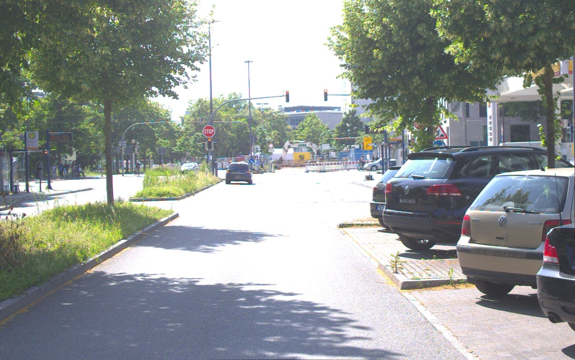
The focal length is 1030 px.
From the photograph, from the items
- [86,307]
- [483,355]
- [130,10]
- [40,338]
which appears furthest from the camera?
[130,10]

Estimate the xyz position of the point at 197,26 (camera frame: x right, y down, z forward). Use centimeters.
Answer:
(-216, -365, 2521)

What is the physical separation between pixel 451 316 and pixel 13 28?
749 cm

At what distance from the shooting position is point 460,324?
31.9ft

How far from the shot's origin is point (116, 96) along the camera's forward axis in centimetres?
2400

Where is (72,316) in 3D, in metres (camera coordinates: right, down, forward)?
(-2.11, 1.38, 10.20)

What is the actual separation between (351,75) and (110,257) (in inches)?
516

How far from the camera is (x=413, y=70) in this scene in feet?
78.6

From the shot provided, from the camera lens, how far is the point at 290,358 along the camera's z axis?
26.7ft

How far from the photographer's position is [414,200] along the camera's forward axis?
16.1 metres

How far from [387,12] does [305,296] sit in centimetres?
1337

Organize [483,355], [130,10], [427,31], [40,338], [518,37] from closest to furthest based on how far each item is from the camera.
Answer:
[483,355] → [40,338] → [518,37] → [130,10] → [427,31]

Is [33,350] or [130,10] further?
[130,10]

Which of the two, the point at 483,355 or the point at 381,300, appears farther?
the point at 381,300

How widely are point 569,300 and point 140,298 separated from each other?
5.44 meters

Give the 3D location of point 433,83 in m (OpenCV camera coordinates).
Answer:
(3.46, -2.16, 23.95)

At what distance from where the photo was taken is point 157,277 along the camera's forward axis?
13.7 metres

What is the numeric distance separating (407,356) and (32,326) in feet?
11.8

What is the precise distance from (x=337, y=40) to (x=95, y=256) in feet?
42.8

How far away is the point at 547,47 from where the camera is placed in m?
13.1

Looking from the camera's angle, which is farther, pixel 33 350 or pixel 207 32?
pixel 207 32

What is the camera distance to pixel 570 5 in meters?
14.1

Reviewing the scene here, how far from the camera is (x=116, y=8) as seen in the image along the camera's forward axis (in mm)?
13986
